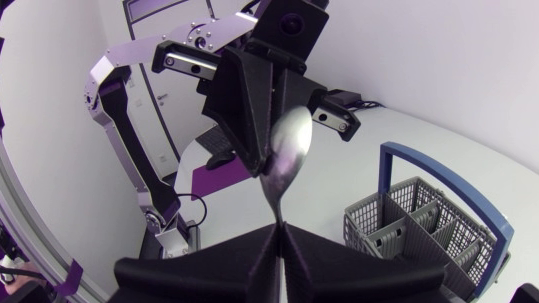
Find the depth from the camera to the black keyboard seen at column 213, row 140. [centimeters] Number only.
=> 114.2
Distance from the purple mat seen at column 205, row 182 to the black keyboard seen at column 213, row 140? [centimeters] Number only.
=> 41.7
